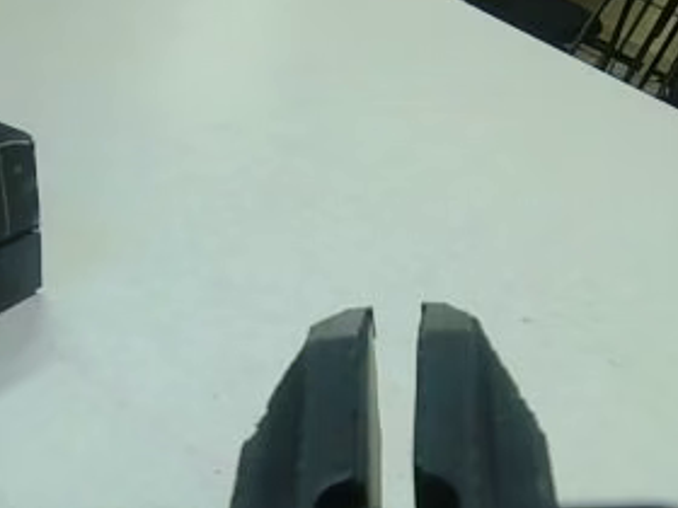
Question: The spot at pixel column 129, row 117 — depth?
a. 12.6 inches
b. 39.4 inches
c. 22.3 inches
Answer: a

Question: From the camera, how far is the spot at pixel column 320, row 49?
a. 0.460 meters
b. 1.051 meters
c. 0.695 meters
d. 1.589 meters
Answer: a

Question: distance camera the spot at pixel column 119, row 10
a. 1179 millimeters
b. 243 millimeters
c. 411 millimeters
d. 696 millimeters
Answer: c

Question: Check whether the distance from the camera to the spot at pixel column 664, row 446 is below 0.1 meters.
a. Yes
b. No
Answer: b

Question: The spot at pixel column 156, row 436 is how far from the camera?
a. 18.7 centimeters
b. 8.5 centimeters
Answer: a

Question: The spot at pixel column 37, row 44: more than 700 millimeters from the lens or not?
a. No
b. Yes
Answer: a

